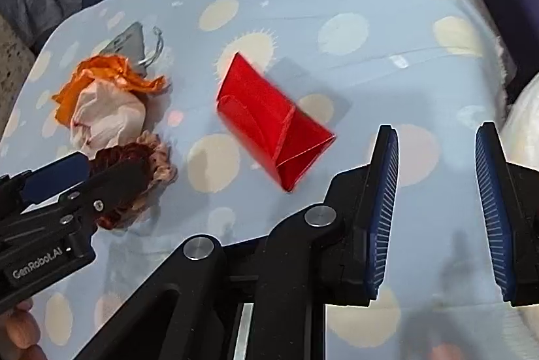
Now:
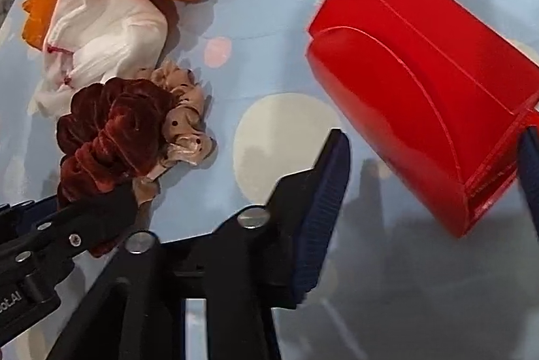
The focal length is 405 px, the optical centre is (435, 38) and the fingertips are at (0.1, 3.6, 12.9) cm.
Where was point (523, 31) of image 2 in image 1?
[325, 89]
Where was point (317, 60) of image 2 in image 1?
[223, 115]
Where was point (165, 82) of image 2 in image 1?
[145, 141]
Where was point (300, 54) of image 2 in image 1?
[215, 113]
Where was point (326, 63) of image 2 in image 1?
[227, 116]
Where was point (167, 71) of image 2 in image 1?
[145, 136]
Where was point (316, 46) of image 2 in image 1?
[221, 108]
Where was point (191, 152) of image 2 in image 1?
[165, 174]
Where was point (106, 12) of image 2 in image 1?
[109, 103]
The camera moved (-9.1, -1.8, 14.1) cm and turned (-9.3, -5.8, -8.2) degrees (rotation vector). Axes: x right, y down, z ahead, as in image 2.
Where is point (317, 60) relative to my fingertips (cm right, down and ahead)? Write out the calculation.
In image 1: (223, 115)
Lens distortion: too large to triangulate
Estimated depth ≈ 14.0 cm
Right of the camera = (x - centre x) * depth / focal length = (317 - 435) * 14.0 / 405 = -4.1 cm
Down from the camera = (y - centre y) * depth / focal length = (60 - 38) * 14.0 / 405 = 0.8 cm
Offset = (right, down, depth) - fingertips = (-4.1, 0.8, 14.0) - (0.1, 3.6, 12.9) = (-4.2, -2.8, 1.1) cm
Between the fingers? no
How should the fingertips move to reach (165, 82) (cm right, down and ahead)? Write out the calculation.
In image 1: (145, 141)
Lens distortion: too large to triangulate
Estimated depth ≈ 15.9 cm
Right of the camera ≈ -12.7 cm
Down from the camera ≈ 2.1 cm
Offset = (right, down, depth) - fingertips = (-12.7, 2.1, 15.9) - (0.1, 3.6, 12.9) = (-12.8, -1.5, 3.0) cm
Between the fingers? no
